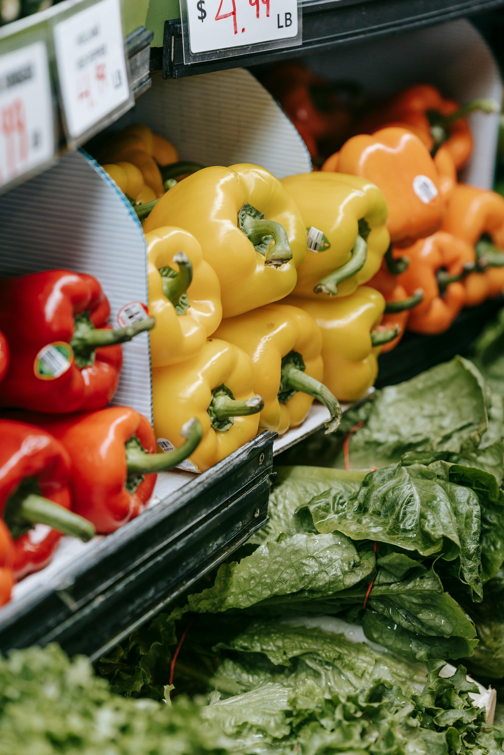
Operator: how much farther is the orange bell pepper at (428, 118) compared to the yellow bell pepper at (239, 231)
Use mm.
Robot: 292
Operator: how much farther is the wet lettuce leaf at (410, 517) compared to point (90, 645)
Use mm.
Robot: 117
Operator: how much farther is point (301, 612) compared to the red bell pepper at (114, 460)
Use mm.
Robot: 143
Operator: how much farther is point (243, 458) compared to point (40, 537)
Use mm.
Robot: 86
